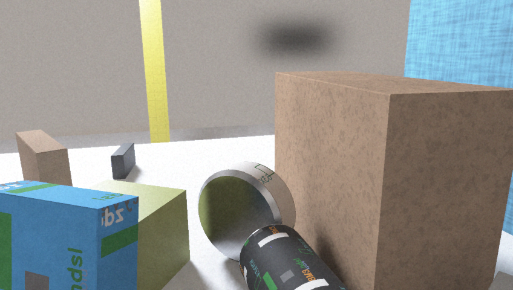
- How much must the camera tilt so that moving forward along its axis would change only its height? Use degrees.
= 76
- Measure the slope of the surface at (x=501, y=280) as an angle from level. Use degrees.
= 0
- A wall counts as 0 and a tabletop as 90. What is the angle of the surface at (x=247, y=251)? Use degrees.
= 32
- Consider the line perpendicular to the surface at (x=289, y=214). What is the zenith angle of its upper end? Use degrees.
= 82
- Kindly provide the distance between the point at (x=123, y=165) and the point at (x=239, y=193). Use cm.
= 29
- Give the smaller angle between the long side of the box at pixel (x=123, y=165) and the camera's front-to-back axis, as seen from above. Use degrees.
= 7
